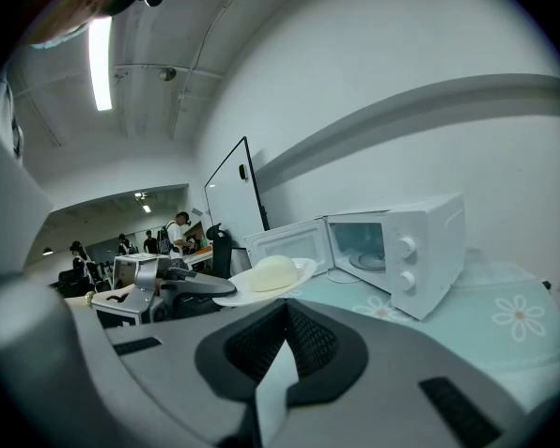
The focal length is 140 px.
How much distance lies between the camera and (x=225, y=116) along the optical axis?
4.753ft

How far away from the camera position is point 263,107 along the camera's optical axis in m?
0.991

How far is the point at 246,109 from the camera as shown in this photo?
3.751ft

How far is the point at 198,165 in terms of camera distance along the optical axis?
241.1cm

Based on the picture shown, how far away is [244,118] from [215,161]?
2.740ft

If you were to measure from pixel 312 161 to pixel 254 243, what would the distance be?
754 mm

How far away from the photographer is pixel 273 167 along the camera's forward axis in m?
1.210

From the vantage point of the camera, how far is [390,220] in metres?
0.256

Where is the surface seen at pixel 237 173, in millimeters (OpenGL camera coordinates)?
(-367, 434, -1154)

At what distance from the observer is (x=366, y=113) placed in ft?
1.868

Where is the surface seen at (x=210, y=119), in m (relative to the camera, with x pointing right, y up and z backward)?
(-1.050, 1.575, -1.756)

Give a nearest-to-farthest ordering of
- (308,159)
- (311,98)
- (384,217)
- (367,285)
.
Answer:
(384,217)
(367,285)
(311,98)
(308,159)

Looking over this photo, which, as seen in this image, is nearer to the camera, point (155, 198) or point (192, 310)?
point (192, 310)

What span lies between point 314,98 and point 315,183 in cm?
56.8

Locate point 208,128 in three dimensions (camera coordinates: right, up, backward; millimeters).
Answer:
(-1131, 1499, -1855)

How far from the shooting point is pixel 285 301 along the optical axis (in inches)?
3.80

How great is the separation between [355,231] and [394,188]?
0.353m

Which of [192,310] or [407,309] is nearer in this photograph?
[192,310]

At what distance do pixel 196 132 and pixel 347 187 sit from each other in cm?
296.6

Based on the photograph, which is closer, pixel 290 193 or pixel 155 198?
pixel 290 193

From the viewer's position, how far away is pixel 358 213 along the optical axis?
0.396 meters

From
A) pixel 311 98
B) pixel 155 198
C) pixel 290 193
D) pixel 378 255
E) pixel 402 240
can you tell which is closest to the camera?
pixel 402 240

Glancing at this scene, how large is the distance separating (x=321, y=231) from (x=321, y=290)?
9.55 inches
